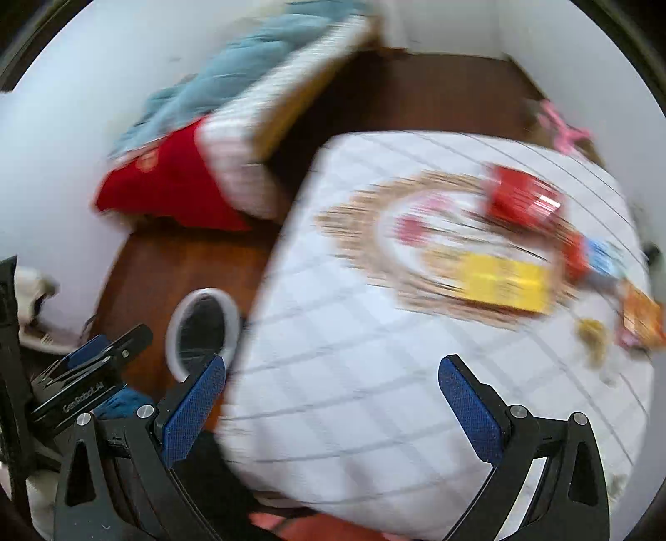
- Depth comparison between point (482, 425) and the single checked cloth located at (375, 395): which is farther? Use a full sentence.
- Of point (482, 425) and the single checked cloth located at (375, 395), the one sitting further away is the single checked cloth located at (375, 395).
- Determine whether point (388, 458) is located at a distance greater than 9.8 centimeters from the camera. Yes or no?
- Yes.
- Which one is closer to the lens, point (485, 237) or point (415, 426), in this image? Use a full sentence.
- From the camera's viewpoint, the closer of point (485, 237) and point (415, 426) is point (415, 426).
- Does point (177, 137) sit beyond the 32 centimeters mark from the camera? Yes or no?
- Yes.
- Estimate, in the real 3D scene, the distance from point (439, 112) to the single checked cloth located at (375, 395). Use a full sentence.
- From point (439, 112) to the single checked cloth located at (375, 395) it is 135.3 centimeters.
- Tell me how far it is between point (482, 425) and point (388, 458). Use a full sentence.
- A straight line from point (482, 425) to point (388, 458) would be 18.4 centimeters long.
- Could you estimate how far point (439, 112) is from the camera? Use a full sentence.
- Measured from the camera, point (439, 112) is 102.0 centimeters away.
- How distant is point (415, 426) from point (485, 237)? Use a full sentence.
- Measured point to point, point (485, 237) and point (415, 426) are 22.2 centimeters apart.
